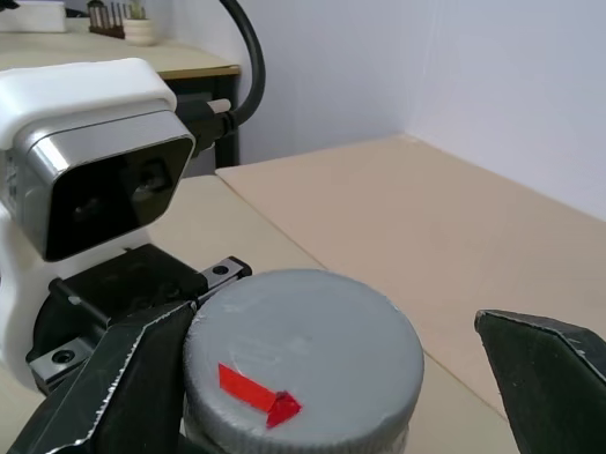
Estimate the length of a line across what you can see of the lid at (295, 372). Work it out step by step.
Physical size ≈ 4.6 cm
Opposite edges: (185, 372), (421, 372)
Size in the image = 421 − 185 = 236 px
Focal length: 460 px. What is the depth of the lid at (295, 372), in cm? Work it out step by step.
Depth = focal length × physical size / size in the image = 460 × 4.6 / 236 = 9.0 cm
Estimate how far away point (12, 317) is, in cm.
13.9
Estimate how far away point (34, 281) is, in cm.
13.9
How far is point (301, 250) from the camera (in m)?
0.513
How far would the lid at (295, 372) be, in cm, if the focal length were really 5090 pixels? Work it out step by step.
Depth = focal length × physical size / size in the image = 5090 × 4.6 / 236 = 99.2 cm
